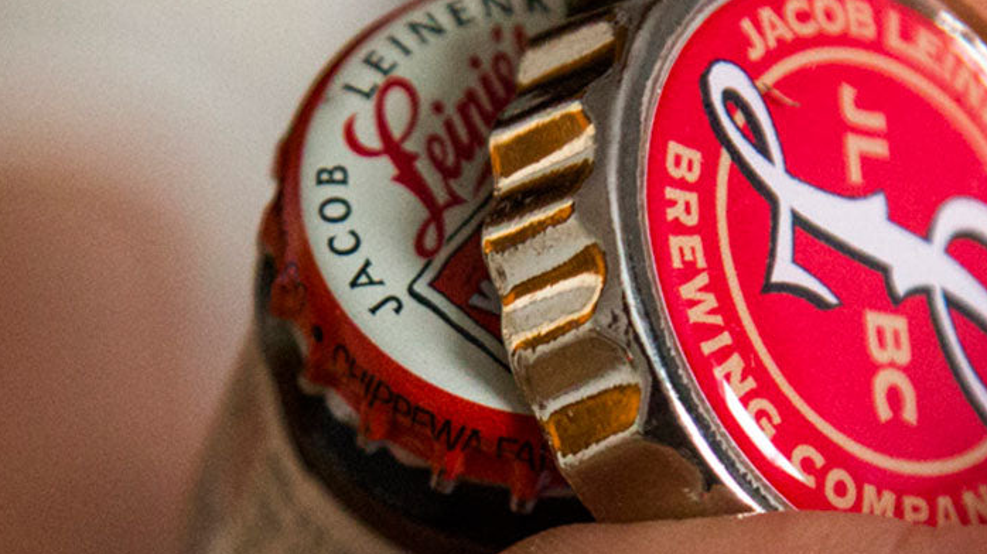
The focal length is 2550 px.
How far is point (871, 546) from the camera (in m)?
0.156
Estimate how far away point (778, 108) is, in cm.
16.9
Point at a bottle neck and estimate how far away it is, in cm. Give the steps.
Location: (390, 476)
Endpoints: (260, 354), (499, 549)
Apparent size = √((499 − 260)² + (549 − 354)²) = 308 px
Real size ≈ 2.0 cm
Depth = focal length × real size / apparent size = 2550 × 2.0 / 308 = 16.6 cm
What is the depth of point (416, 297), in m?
0.161
